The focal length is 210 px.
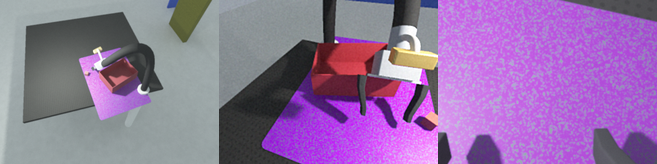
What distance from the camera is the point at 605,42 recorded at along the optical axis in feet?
0.719

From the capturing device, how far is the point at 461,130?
0.182 m

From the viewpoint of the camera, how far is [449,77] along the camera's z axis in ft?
0.632

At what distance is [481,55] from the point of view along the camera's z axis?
20.1cm

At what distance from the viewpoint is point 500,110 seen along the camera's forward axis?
0.190m

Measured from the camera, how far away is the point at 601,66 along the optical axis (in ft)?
0.693

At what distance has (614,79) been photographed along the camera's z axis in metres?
0.209

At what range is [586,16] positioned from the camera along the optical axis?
0.225 meters

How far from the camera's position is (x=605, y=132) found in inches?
5.62
